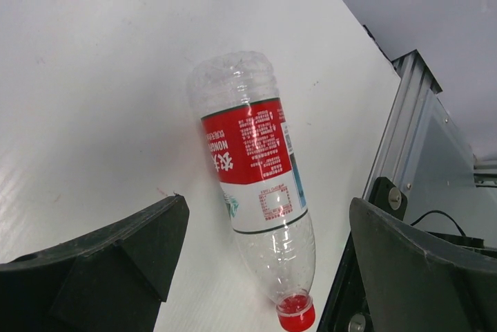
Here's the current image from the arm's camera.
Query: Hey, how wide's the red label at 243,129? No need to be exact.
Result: 5 centimetres
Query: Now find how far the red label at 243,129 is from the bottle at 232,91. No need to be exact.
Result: 3 centimetres
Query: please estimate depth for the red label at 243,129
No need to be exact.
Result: 20 centimetres
